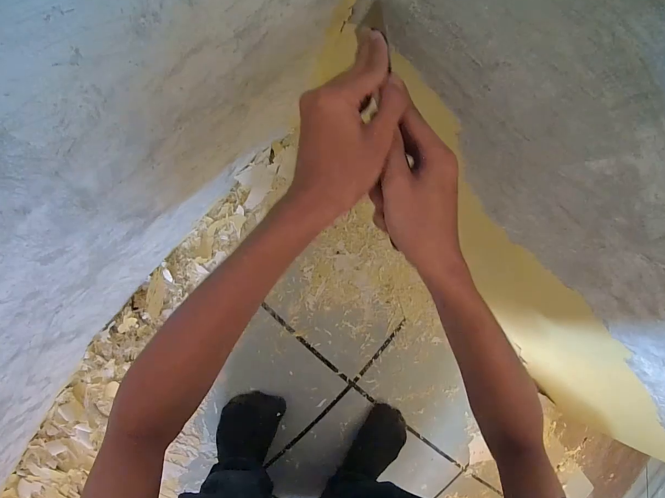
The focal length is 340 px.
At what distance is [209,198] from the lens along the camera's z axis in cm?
45.7

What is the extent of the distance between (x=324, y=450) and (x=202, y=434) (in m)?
0.222

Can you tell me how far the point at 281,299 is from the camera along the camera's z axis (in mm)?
531

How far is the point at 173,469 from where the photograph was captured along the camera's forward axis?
486 millimetres

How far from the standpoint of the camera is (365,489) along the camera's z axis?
19.61 inches

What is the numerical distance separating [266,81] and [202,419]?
0.529 meters

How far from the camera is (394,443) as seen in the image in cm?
54.1

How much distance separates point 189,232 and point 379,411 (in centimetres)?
44.8

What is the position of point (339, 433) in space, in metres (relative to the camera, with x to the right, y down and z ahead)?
(0.015, 0.324, 0.534)

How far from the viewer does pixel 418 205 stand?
0.229 meters

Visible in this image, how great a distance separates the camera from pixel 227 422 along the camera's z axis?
0.496m

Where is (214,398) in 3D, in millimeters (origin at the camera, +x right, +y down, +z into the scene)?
(-200, 254, 511)

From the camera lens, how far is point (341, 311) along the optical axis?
1.796 ft

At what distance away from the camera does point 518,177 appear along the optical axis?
272mm

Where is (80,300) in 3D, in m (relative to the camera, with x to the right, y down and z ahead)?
(-0.270, 0.052, 0.286)
